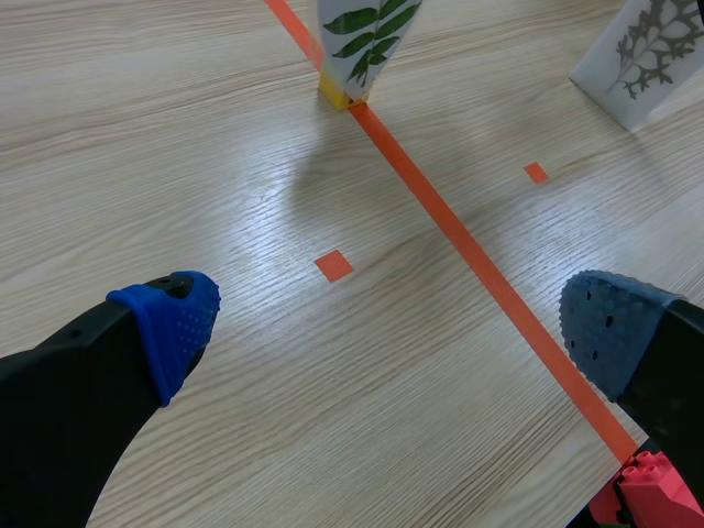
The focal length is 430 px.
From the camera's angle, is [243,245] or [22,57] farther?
[22,57]

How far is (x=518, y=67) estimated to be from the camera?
1.460 ft

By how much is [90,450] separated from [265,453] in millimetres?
180

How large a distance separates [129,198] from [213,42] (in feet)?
0.570

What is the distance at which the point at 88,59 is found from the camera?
33.5 cm

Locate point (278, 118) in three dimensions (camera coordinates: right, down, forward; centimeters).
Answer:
(-6.2, -12.4, 34.7)

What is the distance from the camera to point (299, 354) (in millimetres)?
265

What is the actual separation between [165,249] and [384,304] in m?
0.147

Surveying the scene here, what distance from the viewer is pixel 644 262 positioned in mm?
358

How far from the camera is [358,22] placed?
283mm

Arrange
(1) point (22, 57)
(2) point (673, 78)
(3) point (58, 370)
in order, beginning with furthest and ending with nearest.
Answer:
(2) point (673, 78), (1) point (22, 57), (3) point (58, 370)

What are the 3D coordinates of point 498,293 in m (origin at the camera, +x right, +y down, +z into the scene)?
(0.104, 0.015, 0.315)

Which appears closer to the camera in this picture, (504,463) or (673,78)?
(504,463)

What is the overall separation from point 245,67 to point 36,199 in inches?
7.55

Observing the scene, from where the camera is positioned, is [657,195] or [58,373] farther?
[657,195]

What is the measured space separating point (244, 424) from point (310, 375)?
46mm

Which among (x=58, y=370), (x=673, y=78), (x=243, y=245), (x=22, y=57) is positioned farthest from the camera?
(x=673, y=78)

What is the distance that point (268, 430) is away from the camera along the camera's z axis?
24.3cm

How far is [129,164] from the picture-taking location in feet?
0.987

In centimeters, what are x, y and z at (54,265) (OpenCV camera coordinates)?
(-18.3, -0.4, 25.9)

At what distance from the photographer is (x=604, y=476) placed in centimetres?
26.9

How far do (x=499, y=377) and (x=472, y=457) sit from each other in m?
0.055

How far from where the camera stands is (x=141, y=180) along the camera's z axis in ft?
0.974
